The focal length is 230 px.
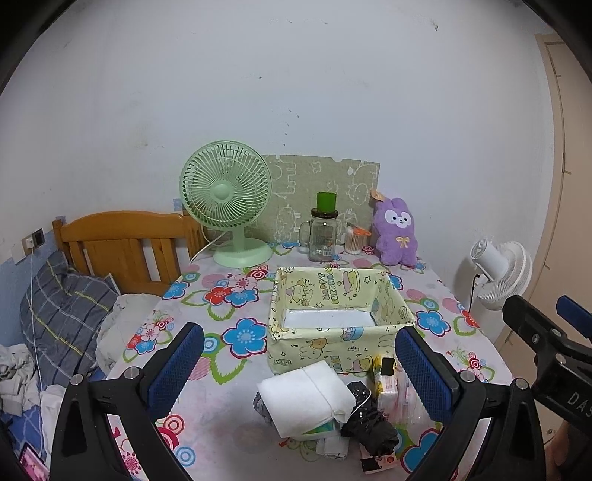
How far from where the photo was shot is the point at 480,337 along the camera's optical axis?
32.7cm

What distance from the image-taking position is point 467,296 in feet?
2.79

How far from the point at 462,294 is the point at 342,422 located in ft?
3.27

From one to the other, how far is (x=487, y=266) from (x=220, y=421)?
88.8 cm

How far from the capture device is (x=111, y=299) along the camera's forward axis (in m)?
0.67

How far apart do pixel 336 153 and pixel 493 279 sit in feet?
2.40

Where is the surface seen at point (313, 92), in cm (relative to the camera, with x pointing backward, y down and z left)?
(-58.9, -45.2, -5.1)

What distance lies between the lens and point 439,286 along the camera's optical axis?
0.52 meters

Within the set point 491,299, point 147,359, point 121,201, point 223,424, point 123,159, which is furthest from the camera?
point 121,201

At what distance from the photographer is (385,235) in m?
0.63

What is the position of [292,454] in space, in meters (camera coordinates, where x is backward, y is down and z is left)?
(-0.175, 0.240, 0.006)

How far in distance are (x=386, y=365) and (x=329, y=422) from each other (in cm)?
10.8

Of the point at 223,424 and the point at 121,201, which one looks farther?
the point at 121,201

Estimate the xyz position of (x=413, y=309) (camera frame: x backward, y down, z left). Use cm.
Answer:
(-42.9, 14.5, -25.3)

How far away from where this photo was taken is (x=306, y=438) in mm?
187

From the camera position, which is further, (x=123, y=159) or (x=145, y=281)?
(x=145, y=281)

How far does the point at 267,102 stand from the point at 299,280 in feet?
1.77

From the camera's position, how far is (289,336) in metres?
0.25

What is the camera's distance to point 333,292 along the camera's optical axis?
15.76 inches

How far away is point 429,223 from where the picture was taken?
2.410 ft

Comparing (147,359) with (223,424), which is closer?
(223,424)

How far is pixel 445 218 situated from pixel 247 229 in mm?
719

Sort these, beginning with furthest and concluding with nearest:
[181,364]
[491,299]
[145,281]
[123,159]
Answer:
1. [145,281]
2. [123,159]
3. [491,299]
4. [181,364]
